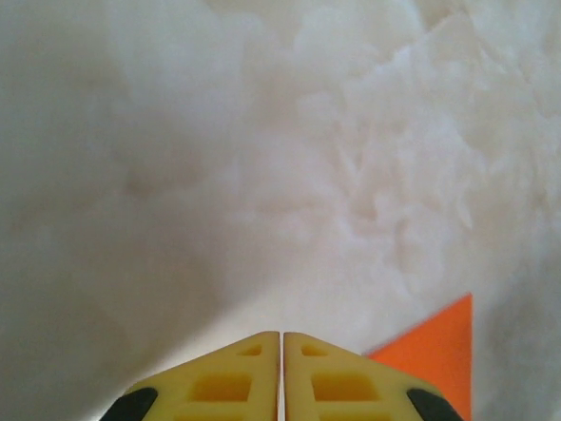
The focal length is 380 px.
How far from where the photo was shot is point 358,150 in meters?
0.13

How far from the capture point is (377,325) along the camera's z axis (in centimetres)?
14.3

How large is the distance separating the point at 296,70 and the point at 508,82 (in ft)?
0.43

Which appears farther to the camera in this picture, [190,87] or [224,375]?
[190,87]

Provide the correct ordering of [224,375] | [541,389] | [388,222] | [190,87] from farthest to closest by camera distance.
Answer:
[541,389]
[388,222]
[190,87]
[224,375]

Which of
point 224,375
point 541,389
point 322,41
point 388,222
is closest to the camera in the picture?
point 224,375

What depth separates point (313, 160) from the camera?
11.7 centimetres

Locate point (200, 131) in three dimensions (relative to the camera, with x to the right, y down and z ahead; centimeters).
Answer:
(-2.0, -2.0, 9.4)

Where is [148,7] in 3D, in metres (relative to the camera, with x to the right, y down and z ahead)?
(-0.030, -0.046, 0.084)

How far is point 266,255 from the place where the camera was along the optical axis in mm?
110

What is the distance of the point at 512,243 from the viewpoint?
0.672 ft

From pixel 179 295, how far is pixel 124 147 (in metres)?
0.04

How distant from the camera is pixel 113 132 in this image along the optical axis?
8.3cm

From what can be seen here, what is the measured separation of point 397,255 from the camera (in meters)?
0.15

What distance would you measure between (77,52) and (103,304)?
5.5cm

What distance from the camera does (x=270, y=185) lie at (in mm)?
108

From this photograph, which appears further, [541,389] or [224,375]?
[541,389]

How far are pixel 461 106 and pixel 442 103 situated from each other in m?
0.01

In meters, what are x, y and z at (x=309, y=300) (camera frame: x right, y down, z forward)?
(0.009, 0.029, 0.122)

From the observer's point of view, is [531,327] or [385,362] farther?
[531,327]

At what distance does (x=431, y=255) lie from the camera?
160 mm

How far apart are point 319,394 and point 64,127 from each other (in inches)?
2.95

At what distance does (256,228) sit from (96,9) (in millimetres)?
64
